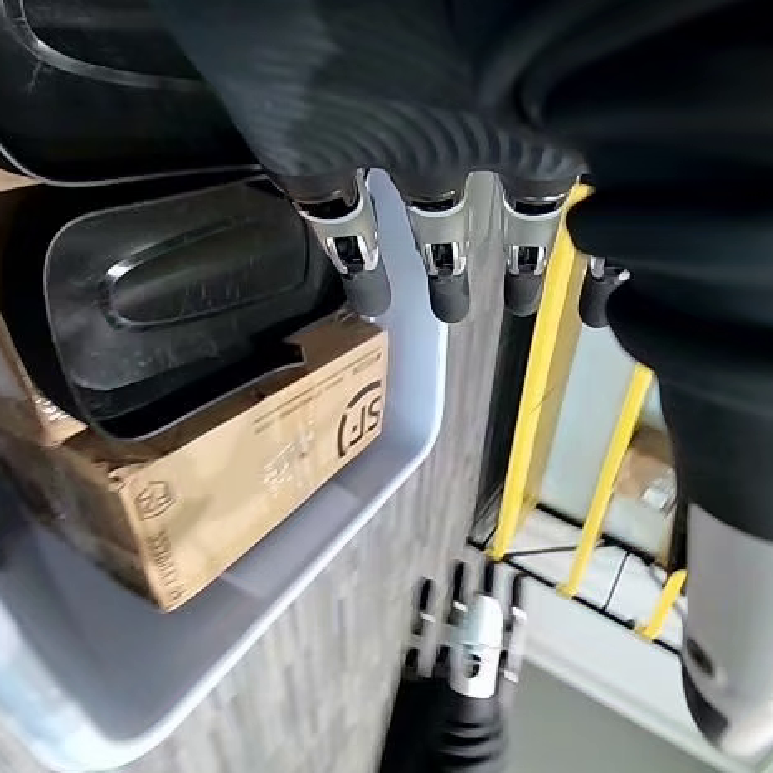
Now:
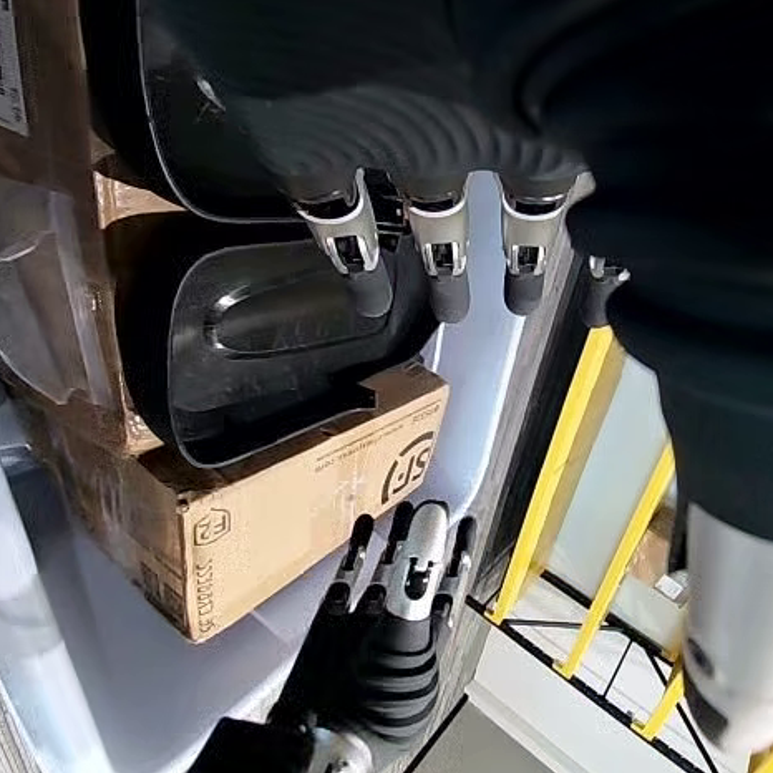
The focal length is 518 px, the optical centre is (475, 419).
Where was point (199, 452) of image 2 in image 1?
[120, 427]
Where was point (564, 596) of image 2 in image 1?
[558, 521]
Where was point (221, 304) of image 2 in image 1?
[111, 275]
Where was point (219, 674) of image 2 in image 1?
[198, 637]
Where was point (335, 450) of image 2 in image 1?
[273, 410]
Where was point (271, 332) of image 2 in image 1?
[175, 299]
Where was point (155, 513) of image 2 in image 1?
[96, 495]
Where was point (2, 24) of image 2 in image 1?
out of view
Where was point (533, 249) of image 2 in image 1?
on the gripper
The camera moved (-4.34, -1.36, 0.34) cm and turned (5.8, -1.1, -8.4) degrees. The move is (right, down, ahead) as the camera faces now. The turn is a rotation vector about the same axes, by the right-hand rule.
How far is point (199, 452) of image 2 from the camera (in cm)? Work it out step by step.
Same point in image 1: (120, 427)
Lens distortion: small
Corrected for the turn = (120, 427) rotated by (-5.8, 1.1, 8.4) degrees = (133, 428)
Shift in x = 133 - 199 = -66 px
Pixels from centre = 133 - 475 = -342 px
Depth = (focal length * move right - pixels from centre * move ahead) / shift = (518 * (-4.34) - (-342) * 0.34) / (-66) = (-2248.12 - (-116.28)) / (-66) = -2131.84 / (-66) = 32.3 cm
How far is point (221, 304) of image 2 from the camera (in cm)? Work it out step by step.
Same point in image 1: (111, 275)
Lens distortion: small
Corrected for the turn = (111, 275) rotated by (-5.8, 1.1, 8.4) degrees = (155, 283)
Shift in x = 155 - 221 = -66 px
Pixels from centre = 155 - 475 = -320 px
Depth = (focal length * move right - pixels from centre * move ahead) / shift = (518 * (-4.34) - (-320) * 0.34) / (-66) = (-2248.12 - (-108.8)) / (-66) = -2139.32 / (-66) = 32.4 cm
